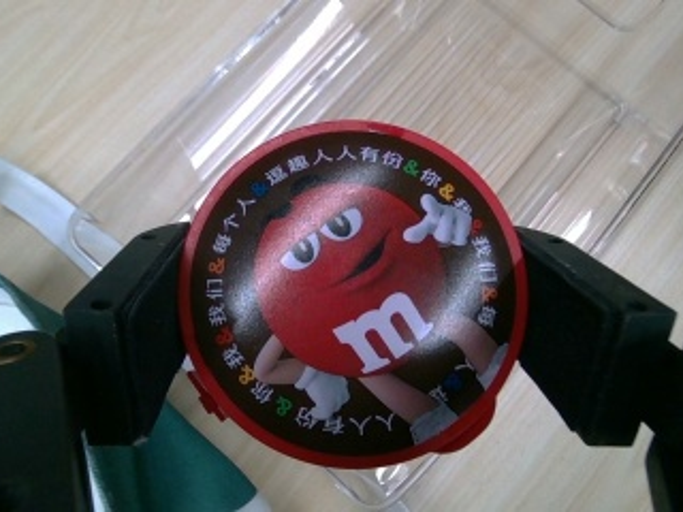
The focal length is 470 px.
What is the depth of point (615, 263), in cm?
26.0
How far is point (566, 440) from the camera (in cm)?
24.4
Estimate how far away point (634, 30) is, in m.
0.28
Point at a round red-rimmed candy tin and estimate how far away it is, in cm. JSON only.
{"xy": [355, 276], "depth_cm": 8.7}
